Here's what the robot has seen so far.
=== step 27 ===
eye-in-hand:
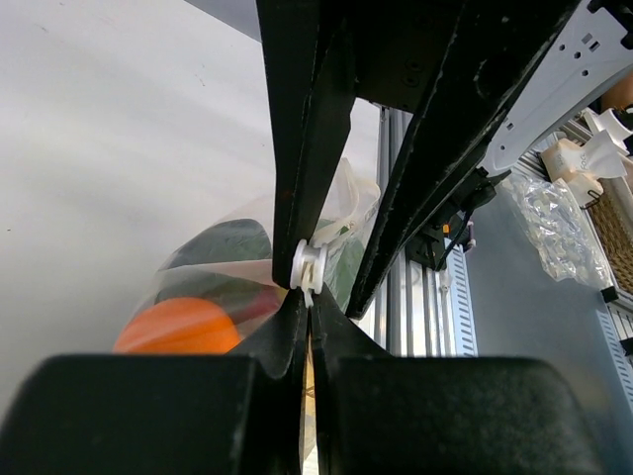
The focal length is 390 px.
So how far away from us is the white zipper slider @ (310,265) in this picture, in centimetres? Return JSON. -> {"answer_cm": 12.4}
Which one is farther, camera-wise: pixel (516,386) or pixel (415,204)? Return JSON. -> {"answer": "pixel (415,204)"}
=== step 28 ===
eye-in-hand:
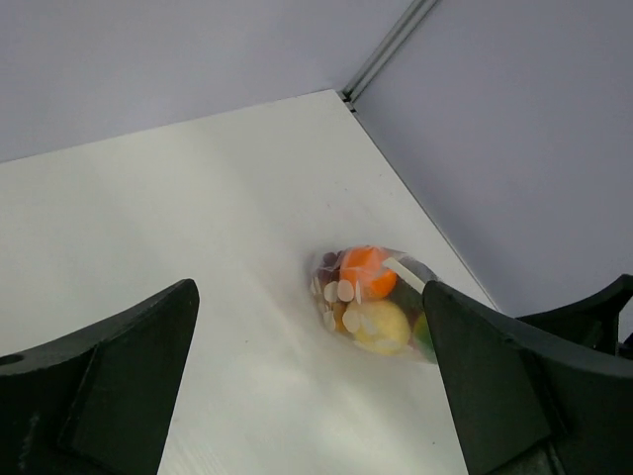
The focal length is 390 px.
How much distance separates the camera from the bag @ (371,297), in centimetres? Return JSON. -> {"answer_cm": 50.1}
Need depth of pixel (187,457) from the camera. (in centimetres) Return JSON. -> {"answer_cm": 40.3}
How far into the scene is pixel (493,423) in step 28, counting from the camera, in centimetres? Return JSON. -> {"answer_cm": 9.4}
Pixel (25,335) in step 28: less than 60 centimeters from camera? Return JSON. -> {"answer": true}
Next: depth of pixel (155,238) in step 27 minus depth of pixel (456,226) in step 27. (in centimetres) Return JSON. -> {"answer_cm": -23.0}
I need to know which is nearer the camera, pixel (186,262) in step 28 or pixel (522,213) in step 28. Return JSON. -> {"answer": "pixel (186,262) in step 28"}
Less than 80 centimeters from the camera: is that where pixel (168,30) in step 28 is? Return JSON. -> {"answer": true}
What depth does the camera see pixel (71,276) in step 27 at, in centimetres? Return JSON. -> {"answer_cm": 33.6}
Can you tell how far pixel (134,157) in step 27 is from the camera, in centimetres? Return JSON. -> {"answer_cm": 42.6}
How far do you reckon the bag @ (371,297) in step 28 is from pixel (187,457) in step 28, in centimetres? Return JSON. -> {"answer_cm": 27.7}
